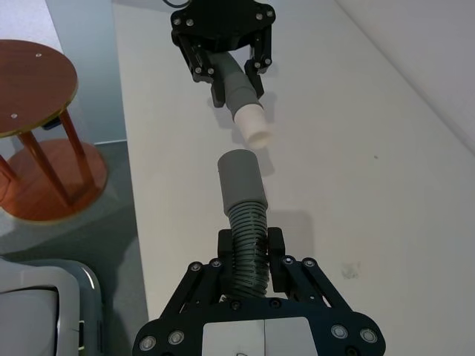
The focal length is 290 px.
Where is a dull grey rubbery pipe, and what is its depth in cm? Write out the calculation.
Pixel: (243, 104)
Opposite edges: (227, 104), (254, 92)
Span in pixels = sqrt((254 - 227)**2 + (104 - 92)**2) = 30 px
True span ~ 2.4 cm
Depth = focal length * true span / span in pixels = 290 * 2.4 / 30 = 23.2 cm
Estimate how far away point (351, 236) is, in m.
0.307
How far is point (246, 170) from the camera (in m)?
0.176
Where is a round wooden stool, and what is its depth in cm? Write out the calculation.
Pixel: (53, 178)
Opposite edges: (53, 50), (53, 219)
Span in pixels = 219 - 50 = 169 px
True span ~ 59.1 cm
Depth = focal length * true span / span in pixels = 290 * 59.1 / 169 = 101.4 cm
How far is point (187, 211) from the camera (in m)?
0.297
